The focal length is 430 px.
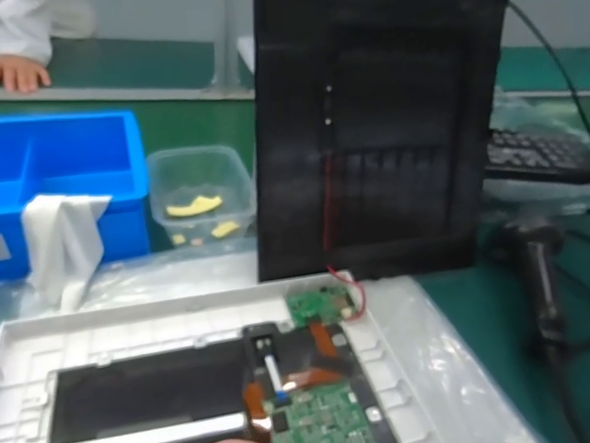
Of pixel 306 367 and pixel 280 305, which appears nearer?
pixel 306 367

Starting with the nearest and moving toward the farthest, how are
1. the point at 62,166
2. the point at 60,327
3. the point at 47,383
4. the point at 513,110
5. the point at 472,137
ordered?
the point at 47,383, the point at 60,327, the point at 472,137, the point at 62,166, the point at 513,110

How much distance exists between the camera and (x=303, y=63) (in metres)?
0.37

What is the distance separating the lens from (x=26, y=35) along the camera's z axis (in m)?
0.84

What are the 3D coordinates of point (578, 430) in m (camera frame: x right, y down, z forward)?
(0.232, 0.171, 0.355)

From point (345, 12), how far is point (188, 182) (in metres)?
0.30

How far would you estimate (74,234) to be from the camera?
15.16 inches

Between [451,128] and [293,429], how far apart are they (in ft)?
1.05

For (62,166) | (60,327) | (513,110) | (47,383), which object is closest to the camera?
(47,383)

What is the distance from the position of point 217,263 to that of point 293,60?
0.690ft

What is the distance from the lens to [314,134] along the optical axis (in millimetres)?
388

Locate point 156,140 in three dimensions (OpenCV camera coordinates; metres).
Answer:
(-0.274, -0.161, 0.837)

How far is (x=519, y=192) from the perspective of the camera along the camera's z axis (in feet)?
1.96

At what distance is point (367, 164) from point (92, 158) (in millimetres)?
355

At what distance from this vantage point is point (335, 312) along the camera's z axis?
40.6 centimetres

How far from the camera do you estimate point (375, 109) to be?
405 mm

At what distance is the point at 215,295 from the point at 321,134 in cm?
18.2

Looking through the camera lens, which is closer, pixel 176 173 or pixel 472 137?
pixel 472 137

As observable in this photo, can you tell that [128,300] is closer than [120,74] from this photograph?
Yes

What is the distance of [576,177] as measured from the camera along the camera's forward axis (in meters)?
0.55

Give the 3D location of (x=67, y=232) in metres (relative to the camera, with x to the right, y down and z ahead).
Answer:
(-0.206, 0.009, 0.380)

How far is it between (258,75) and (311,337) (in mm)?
231

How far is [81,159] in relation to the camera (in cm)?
53.8
